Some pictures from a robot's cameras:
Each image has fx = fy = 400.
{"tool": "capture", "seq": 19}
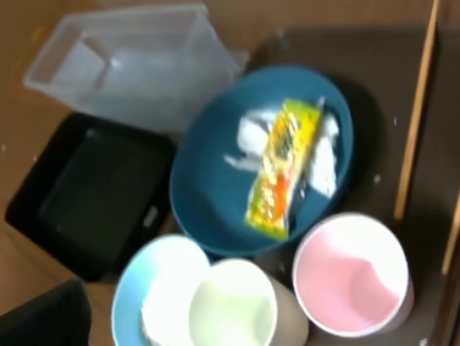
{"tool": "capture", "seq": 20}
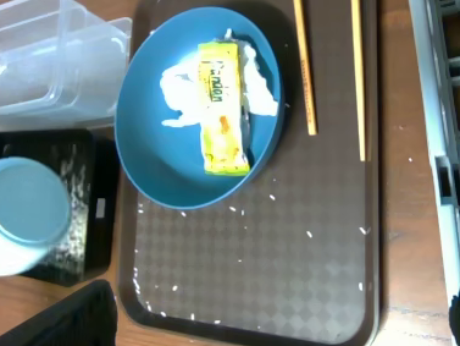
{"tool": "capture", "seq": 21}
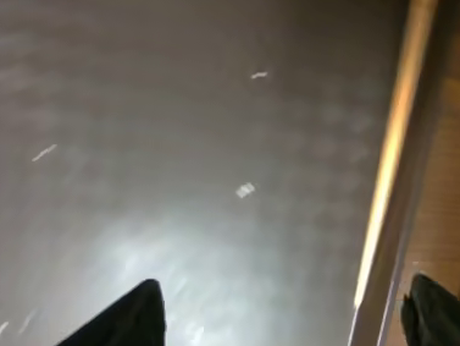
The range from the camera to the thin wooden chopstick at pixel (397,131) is 20.9cm.
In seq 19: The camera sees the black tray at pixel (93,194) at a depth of 57.6cm.
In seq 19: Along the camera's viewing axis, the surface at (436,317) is 28.1cm out.
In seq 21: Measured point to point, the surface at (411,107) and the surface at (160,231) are 15.4cm apart.
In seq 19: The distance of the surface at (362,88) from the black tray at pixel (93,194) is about 38.9cm.
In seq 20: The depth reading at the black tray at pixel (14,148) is 57.3cm.
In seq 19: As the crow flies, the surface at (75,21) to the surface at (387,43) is 47.5cm.
